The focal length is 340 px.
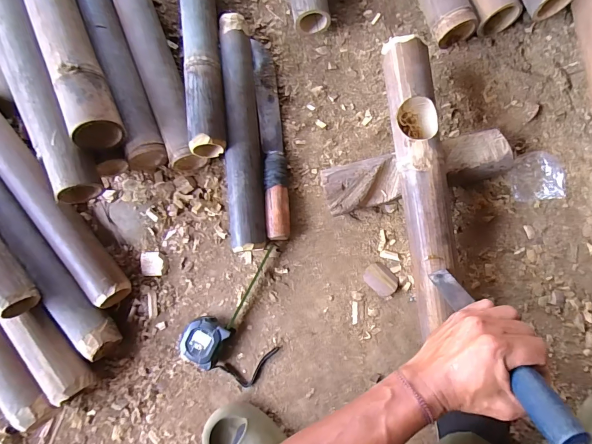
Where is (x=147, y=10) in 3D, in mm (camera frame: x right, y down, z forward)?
(-246, -356, 605)

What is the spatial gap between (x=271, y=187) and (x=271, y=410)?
34.8 cm

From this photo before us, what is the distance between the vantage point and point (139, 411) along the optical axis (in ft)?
1.90

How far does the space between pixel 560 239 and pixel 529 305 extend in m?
0.11

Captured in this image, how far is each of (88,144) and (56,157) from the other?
4.4 centimetres

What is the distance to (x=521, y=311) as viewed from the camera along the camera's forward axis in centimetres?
47.7

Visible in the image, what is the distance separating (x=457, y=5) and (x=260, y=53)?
322mm

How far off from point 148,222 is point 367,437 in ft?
1.54

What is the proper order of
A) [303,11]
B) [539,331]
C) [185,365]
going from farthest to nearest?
[185,365] → [303,11] → [539,331]

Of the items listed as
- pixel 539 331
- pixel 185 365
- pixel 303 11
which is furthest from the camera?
pixel 185 365

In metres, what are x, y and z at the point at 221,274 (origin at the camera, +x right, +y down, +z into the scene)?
(-0.119, 0.087, 0.579)

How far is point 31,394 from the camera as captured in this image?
555 mm

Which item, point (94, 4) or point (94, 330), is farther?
point (94, 4)

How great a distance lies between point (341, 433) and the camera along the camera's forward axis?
28.6 centimetres

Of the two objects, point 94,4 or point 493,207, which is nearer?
point 493,207

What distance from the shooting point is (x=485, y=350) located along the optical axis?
0.883ft

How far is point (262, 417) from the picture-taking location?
527 mm

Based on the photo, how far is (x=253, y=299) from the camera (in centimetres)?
56.1

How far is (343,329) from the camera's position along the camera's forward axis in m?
0.53

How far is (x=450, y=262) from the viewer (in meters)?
0.43

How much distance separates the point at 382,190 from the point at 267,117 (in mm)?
229

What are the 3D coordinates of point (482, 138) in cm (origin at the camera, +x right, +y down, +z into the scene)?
(27.5, -12.2, 47.8)

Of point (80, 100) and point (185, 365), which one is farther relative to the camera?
point (185, 365)
